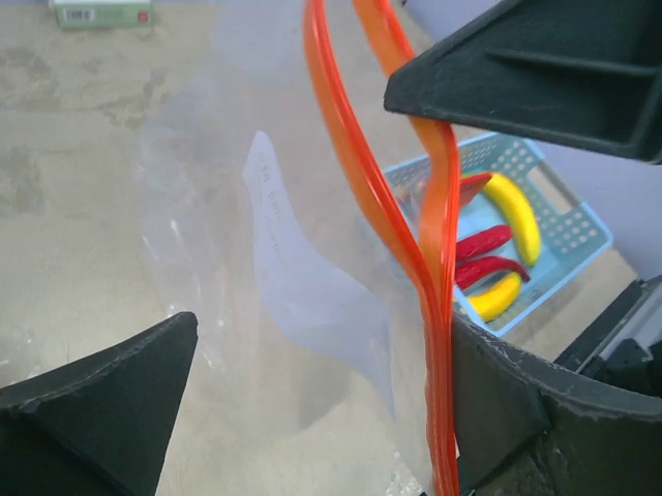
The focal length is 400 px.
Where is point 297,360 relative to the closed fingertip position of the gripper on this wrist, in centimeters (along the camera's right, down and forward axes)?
(-3.0, 8.1, 24.2)

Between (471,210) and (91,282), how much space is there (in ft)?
1.572

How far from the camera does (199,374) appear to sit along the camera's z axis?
1.161ft

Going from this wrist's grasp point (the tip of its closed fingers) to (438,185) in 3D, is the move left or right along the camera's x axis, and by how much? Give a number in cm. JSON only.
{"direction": "right", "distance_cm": 4.4}

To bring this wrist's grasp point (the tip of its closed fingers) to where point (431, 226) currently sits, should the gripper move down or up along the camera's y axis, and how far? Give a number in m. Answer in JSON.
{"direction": "up", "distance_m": 0.033}

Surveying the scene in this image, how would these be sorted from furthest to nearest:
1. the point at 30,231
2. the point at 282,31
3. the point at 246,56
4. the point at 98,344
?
1. the point at 282,31
2. the point at 246,56
3. the point at 30,231
4. the point at 98,344

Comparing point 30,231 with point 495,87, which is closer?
point 495,87

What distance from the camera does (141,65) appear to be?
0.503 meters

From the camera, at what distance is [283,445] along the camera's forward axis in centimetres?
34.9

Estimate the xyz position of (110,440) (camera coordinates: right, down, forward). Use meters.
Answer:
(-0.051, 0.043, 0.090)

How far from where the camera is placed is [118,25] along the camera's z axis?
51.7 cm

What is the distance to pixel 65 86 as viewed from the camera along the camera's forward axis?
1.475 ft

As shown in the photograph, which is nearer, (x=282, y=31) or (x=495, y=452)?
(x=495, y=452)

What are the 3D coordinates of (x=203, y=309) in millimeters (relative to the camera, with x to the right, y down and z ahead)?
(-127, 55, 383)

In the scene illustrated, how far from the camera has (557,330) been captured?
531 millimetres

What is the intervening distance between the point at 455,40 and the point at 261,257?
0.332 metres

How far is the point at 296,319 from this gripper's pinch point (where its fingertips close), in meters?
0.264

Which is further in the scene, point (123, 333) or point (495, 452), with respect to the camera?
point (123, 333)

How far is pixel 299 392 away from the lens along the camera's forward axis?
14.81 inches

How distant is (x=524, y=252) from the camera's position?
21.61 inches

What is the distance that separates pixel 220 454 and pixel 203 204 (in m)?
0.250

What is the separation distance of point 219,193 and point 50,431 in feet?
1.314

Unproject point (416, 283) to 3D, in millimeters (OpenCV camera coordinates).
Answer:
(27, 11, 133)

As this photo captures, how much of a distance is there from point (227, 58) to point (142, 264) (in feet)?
1.113

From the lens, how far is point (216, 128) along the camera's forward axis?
1.627 ft

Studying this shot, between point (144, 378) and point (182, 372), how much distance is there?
0.091 feet

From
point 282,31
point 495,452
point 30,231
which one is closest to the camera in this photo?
point 495,452
